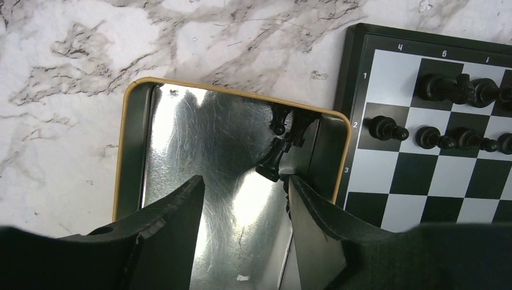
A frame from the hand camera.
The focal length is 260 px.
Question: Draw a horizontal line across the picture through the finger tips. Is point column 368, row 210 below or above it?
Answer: below

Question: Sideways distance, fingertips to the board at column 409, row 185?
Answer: right: 4.6 in

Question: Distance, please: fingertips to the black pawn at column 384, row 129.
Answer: about 3.8 in

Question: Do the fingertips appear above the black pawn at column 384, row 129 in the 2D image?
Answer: no

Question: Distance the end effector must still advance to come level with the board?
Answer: about 0.7 in

